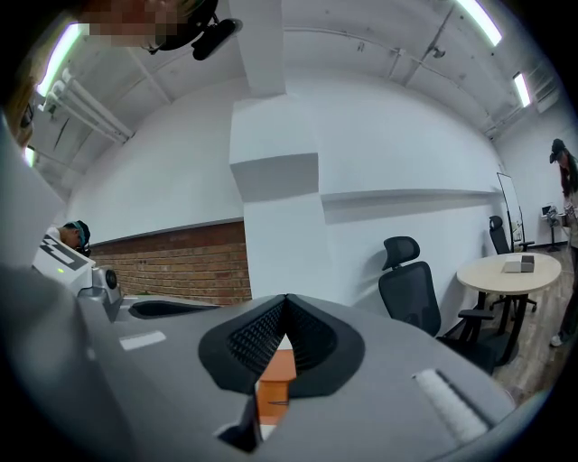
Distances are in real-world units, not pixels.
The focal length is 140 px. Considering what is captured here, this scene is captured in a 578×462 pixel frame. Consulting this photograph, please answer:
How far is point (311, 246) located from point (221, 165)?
762 millimetres

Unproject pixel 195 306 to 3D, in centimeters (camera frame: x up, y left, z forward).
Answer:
(-8.4, 10.1, 11.9)

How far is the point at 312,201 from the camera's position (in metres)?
0.69

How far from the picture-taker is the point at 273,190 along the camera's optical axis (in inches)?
26.48

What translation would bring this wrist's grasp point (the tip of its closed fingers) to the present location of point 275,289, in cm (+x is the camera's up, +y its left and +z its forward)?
(-24.2, 5.8, 53.0)

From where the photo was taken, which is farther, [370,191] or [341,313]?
[370,191]

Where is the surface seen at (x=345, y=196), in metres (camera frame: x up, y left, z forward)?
(0.201, -0.342, 0.785)

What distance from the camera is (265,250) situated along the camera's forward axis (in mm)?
663

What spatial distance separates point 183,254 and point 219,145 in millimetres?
840

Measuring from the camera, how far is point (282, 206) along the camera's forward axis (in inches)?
27.19

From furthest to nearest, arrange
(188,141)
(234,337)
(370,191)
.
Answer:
(188,141)
(370,191)
(234,337)

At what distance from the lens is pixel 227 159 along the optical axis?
805 millimetres

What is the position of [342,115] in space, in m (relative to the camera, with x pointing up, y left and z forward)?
(0.873, -0.408, 0.823)

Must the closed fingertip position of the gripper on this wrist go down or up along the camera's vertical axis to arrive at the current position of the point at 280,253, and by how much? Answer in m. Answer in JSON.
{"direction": "down", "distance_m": 0.064}

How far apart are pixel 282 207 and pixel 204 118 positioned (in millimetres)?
1138

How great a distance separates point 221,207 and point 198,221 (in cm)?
17.8

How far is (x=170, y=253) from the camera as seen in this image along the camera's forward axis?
0.86 metres

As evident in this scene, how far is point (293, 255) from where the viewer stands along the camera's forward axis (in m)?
0.66

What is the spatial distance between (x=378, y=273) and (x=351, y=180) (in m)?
0.65

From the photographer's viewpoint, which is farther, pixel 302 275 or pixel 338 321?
pixel 302 275

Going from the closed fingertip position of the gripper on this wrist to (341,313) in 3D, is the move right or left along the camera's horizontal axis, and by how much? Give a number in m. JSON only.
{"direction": "right", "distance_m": 0.039}

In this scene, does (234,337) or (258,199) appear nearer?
(234,337)

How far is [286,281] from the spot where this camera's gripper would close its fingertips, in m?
0.57

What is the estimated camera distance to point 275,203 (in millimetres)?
693

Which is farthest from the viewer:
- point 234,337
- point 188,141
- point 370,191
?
point 188,141

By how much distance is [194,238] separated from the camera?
34.34 inches

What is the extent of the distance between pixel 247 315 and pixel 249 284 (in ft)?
2.78
